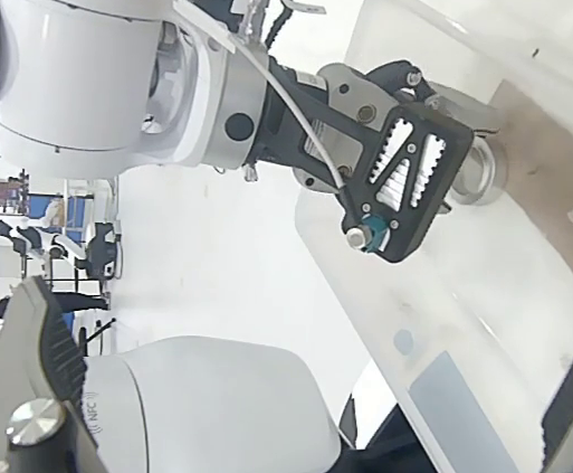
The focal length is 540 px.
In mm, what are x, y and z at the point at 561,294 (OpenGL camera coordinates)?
(175, -35, -328)

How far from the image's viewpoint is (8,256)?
4010 mm

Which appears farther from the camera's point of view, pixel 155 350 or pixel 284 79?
pixel 155 350

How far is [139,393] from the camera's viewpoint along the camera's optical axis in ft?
1.502

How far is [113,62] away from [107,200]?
384.5 cm

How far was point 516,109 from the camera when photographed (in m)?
0.362

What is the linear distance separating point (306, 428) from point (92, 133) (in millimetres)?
371

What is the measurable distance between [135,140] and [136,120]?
0.042 ft

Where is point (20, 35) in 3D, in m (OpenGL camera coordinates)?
(-0.117, 0.091, -0.241)

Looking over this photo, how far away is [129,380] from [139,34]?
1.020 feet

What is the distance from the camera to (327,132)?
274mm

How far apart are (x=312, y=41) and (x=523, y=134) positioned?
320mm

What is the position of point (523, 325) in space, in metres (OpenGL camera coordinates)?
(0.162, -0.058, -0.351)

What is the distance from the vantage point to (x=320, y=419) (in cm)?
54.6

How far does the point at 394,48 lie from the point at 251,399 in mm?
333

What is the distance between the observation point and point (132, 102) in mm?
270

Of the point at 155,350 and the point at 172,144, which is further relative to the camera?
the point at 155,350

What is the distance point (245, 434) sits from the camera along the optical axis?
18.87 inches

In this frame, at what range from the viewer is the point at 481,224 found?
1.266 feet

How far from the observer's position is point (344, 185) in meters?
0.252
